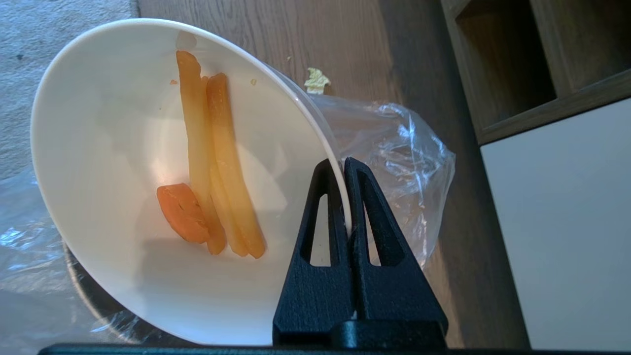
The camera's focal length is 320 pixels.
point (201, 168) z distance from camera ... 5 in.
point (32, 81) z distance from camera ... 20 in.
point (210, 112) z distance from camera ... 5 in.
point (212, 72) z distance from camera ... 5 in.
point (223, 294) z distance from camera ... 6 in.
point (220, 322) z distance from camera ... 5 in.
